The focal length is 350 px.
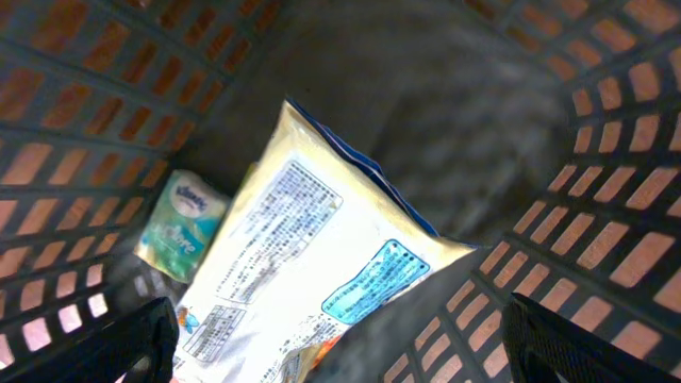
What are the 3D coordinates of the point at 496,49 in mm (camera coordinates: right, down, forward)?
(110, -101, 244)

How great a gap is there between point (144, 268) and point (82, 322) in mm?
55

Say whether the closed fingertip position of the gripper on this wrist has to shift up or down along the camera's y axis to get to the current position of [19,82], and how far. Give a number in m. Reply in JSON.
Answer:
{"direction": "up", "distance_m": 0.080}

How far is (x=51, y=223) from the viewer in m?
0.211

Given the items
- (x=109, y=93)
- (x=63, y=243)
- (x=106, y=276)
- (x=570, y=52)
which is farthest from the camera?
(x=106, y=276)

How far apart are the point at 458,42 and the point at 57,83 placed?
0.242 meters

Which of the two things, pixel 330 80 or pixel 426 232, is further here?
pixel 330 80

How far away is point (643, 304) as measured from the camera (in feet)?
0.429

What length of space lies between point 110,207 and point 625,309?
0.985ft

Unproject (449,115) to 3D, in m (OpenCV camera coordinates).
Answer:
(0.080, -0.057, 0.257)

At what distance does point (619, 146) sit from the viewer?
19.2cm

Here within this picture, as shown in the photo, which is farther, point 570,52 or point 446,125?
point 446,125

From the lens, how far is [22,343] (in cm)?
22.2

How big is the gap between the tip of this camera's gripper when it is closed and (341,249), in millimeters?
87

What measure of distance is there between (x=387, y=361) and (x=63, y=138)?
256 millimetres

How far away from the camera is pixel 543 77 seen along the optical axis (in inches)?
9.45

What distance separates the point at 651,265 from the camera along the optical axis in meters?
0.138

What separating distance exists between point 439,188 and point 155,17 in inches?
8.25

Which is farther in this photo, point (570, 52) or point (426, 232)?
point (570, 52)

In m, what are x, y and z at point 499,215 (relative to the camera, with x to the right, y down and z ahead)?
(0.118, 0.017, 0.258)

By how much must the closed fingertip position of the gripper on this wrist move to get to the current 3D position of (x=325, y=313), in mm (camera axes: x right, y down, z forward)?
(-8, 36, 102)

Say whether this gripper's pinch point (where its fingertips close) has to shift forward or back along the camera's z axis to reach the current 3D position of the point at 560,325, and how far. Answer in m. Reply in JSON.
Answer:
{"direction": "back", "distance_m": 0.018}

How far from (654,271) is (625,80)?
0.367 ft

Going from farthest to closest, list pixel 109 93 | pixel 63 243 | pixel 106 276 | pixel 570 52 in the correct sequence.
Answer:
pixel 106 276 > pixel 63 243 > pixel 570 52 > pixel 109 93

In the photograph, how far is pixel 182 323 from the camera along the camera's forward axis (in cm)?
19.5

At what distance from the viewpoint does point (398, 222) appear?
177 millimetres

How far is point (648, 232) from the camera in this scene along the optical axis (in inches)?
5.84
